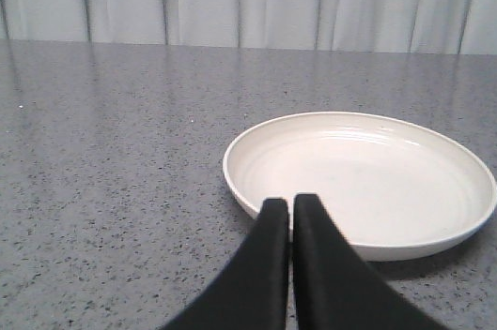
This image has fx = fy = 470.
forward gap from the jaw tips along the gripper's axis to the white plate ... 0.22 m.
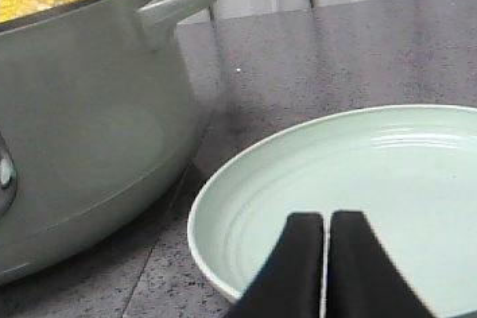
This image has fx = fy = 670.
forward gap from the jaw tips along the gripper's axis to the green plate at pixel column 403, row 196 ... 0.22 m.
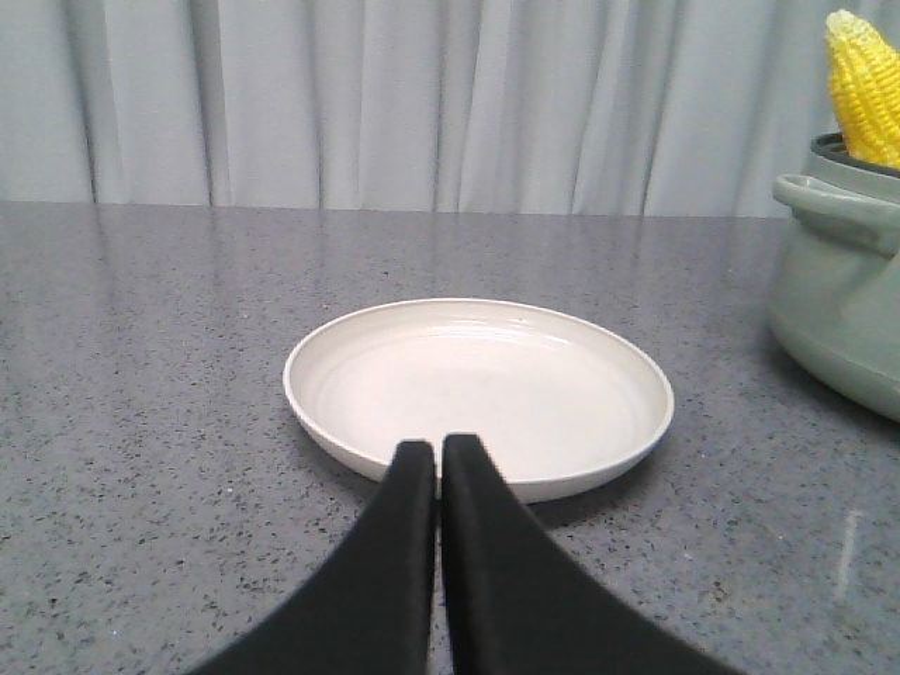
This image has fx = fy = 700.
forward gap from the jaw tips along the gripper's axis to the white plate ... 0.25 m.
